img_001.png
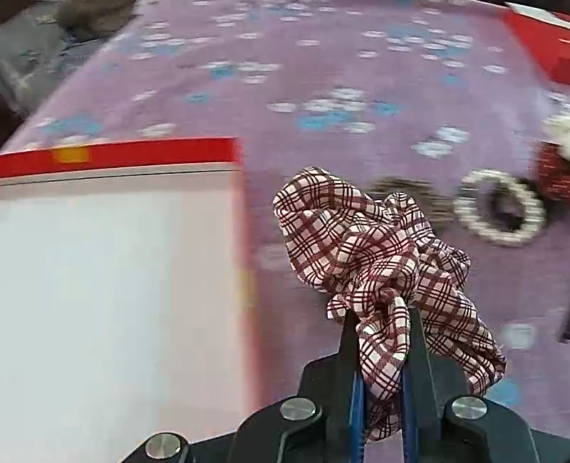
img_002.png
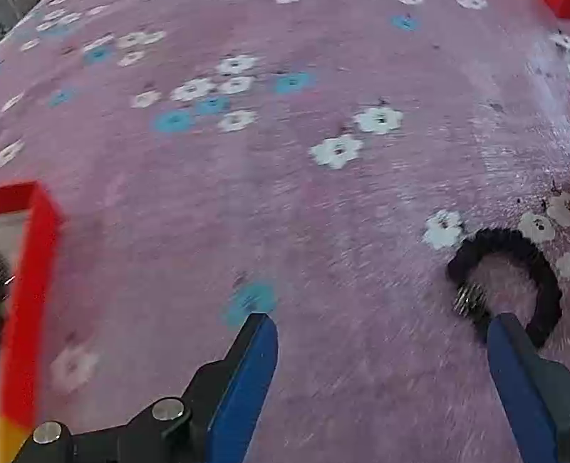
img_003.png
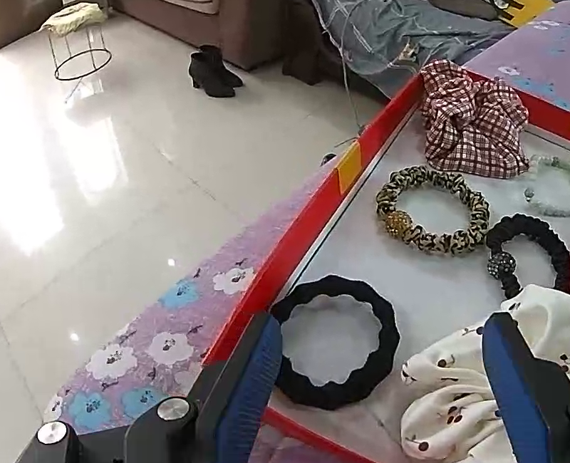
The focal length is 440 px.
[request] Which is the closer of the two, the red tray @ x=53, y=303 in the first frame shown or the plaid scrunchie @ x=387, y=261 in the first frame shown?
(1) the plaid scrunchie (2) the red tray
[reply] (1)
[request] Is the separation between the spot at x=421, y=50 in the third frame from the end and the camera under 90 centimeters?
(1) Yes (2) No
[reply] (1)
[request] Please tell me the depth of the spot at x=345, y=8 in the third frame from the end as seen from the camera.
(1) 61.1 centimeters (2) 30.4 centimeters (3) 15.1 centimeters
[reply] (1)
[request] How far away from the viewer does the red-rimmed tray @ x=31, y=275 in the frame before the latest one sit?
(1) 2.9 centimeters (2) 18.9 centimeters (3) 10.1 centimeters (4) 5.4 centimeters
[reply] (2)
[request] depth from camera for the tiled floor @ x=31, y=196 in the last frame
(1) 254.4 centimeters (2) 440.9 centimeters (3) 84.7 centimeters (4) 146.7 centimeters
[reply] (4)
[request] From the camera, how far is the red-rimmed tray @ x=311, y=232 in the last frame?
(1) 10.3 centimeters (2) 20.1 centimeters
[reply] (2)
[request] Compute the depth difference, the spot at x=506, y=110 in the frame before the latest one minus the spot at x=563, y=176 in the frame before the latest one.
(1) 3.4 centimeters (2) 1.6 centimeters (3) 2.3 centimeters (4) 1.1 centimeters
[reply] (1)
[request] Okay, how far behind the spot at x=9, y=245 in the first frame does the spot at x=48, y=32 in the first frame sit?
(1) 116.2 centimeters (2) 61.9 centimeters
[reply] (1)
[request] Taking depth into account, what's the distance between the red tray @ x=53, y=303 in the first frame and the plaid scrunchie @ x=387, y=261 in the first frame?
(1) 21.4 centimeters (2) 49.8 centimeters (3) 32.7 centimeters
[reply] (1)
